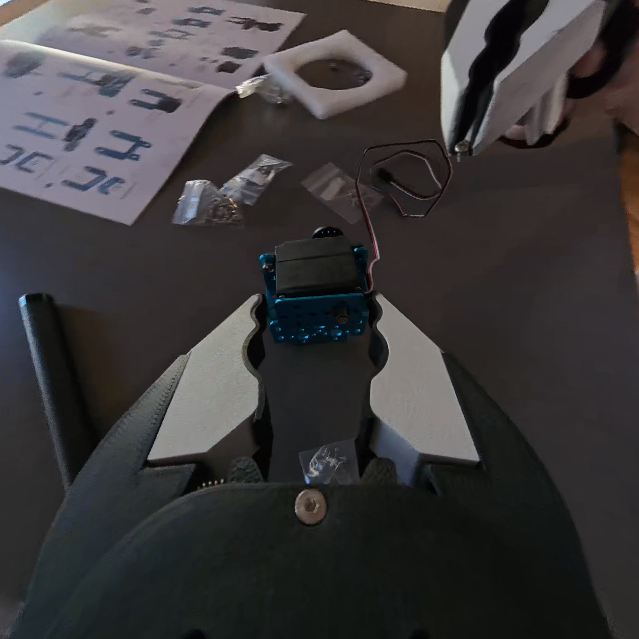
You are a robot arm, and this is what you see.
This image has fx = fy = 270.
**Question:** Depth reading at pixel (x=514, y=54)?
**Answer:** approx. 5 inches

**Question:** What's the extra depth of pixel (x=204, y=173) beyond pixel (x=360, y=362)?
**Answer:** approx. 3 inches

**Question:** does the camera sit more than 5.1 inches from pixel (x=297, y=85)
**Answer:** yep

**Question:** Give an estimate of the distance between pixel (x=360, y=362) and pixel (x=297, y=85).
**Answer:** approx. 12 inches

**Question:** Let me know the depth of pixel (x=589, y=19).
**Answer:** approx. 4 inches

**Question:** Tell me if pixel (x=596, y=264) is nearer to the camera than 3.7 inches.
**Answer:** nope

**Question:** Measure how far pixel (x=526, y=220) and pixel (x=204, y=173) are from each other.
**Answer:** approx. 11 inches

